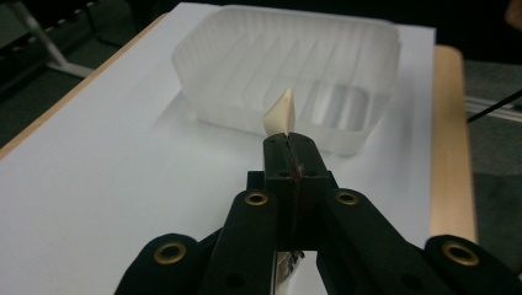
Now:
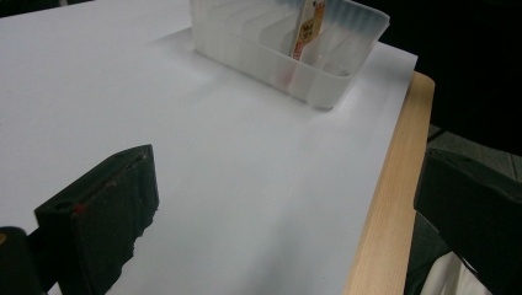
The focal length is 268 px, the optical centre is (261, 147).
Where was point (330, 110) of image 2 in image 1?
[355, 154]
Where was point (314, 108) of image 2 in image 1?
[339, 156]
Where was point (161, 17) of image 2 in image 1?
[153, 82]
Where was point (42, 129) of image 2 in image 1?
[92, 280]
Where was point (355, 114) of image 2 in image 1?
[383, 148]
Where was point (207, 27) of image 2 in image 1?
[205, 102]
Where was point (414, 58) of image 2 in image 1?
[429, 33]
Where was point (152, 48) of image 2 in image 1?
[157, 132]
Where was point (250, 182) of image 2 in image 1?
[299, 283]
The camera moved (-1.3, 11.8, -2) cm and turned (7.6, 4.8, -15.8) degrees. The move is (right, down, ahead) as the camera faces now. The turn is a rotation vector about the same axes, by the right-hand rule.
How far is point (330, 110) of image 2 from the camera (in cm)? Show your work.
Match in image 1: (355, 154)
Lens distortion: small
With the camera's turn undone = (355, 154) rotated by (-7.6, -4.8, 15.8) degrees = (322, 211)
Parallax in y = 211 - 110 = 101 px
Pixels from centre = 211 - 147 = 64 px
Depth = (focal length * move down - pixels from centre * move ahead) / parallax = (268 * 11.8 - 64 * (-2)) / 101 = (3162.4 - (-128)) / 101 = 3290.4 / 101 = 32.6 cm
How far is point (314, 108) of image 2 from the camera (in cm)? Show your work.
Match in image 1: (339, 156)
Lens distortion: small
With the camera's turn undone = (339, 156) rotated by (-7.6, -4.8, 15.8) degrees = (306, 209)
Parallax in y = 209 - 108 = 101 px
Pixels from centre = 209 - 147 = 62 px
Depth = (focal length * move down - pixels from centre * move ahead) / parallax = (268 * 11.8 - 62 * (-2)) / 101 = (3162.4 - (-124)) / 101 = 3286.4 / 101 = 32.5 cm
